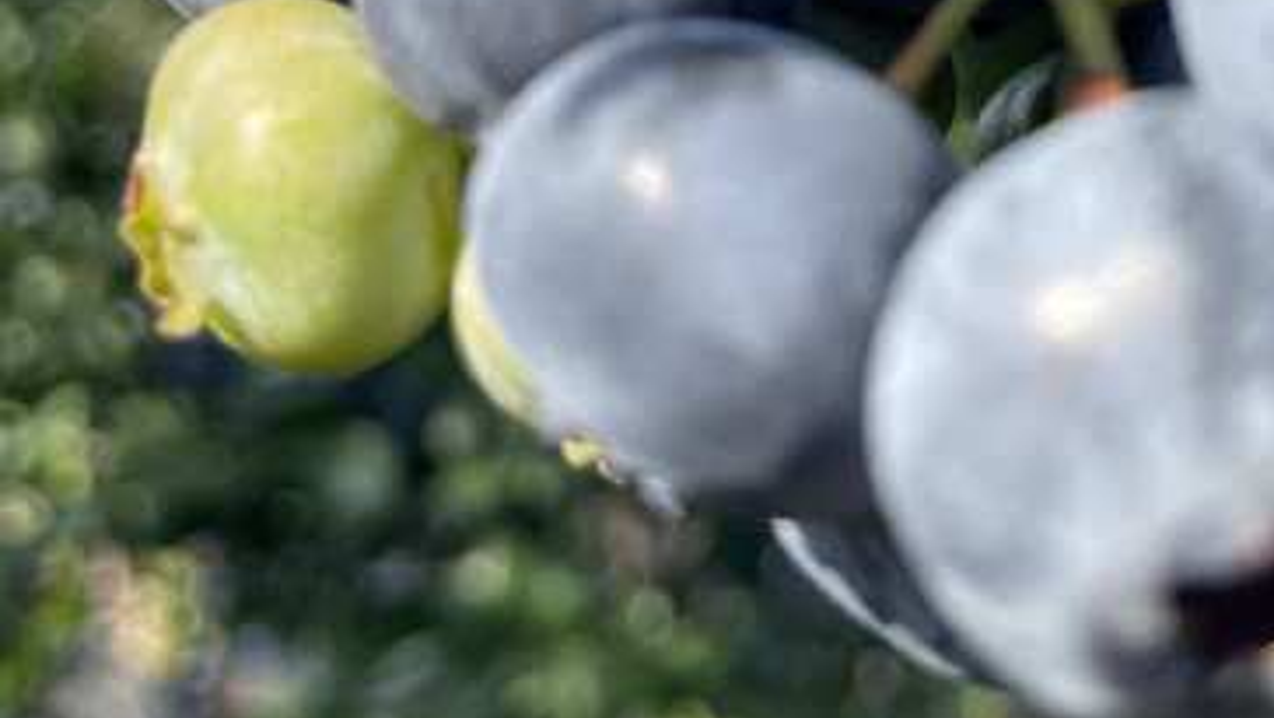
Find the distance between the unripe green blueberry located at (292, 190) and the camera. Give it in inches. 5.1
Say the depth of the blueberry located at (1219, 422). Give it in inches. 3.8
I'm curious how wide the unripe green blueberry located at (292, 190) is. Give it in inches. 0.4
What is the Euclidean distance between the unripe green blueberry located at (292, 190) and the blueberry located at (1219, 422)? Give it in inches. 1.7
